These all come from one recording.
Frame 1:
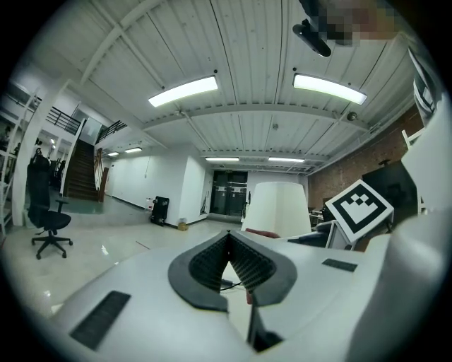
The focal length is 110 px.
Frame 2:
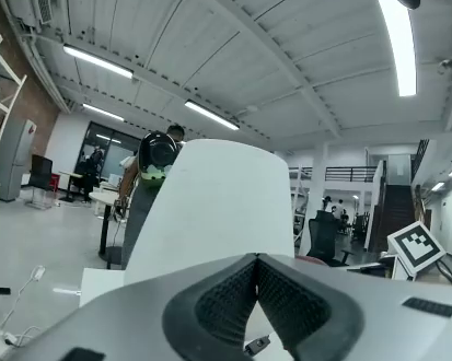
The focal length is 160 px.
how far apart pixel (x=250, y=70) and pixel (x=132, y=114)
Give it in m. 3.78 metres
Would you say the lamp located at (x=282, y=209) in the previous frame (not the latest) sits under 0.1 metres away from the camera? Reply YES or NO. NO
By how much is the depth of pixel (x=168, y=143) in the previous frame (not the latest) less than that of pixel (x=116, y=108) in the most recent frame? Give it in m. 0.67 metres
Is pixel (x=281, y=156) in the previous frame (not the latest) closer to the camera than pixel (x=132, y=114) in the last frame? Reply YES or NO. YES
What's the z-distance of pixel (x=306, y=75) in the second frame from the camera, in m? 1.88 metres
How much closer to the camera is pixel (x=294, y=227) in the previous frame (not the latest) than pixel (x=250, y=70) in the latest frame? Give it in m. 1.93 metres
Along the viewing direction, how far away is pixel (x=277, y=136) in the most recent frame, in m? 4.09 metres
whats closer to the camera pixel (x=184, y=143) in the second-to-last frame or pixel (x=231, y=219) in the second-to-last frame pixel (x=184, y=143) in the second-to-last frame
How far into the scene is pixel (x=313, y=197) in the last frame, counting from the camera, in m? 3.04 metres
